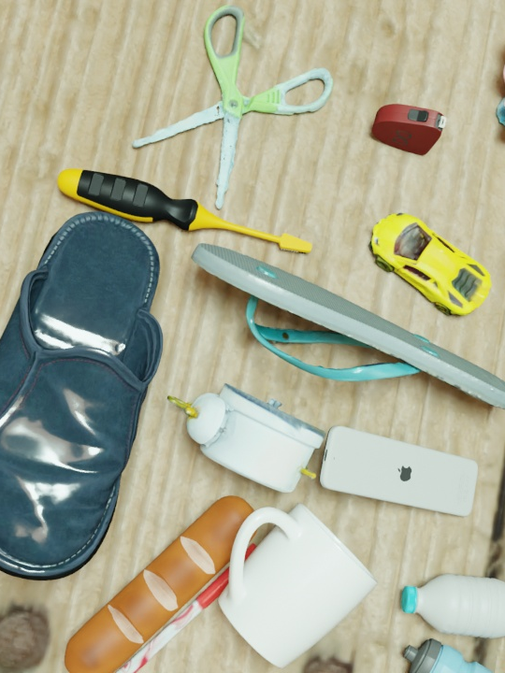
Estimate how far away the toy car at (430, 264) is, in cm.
69.0
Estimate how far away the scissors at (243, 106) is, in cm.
68.4
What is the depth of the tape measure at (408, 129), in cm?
68.6
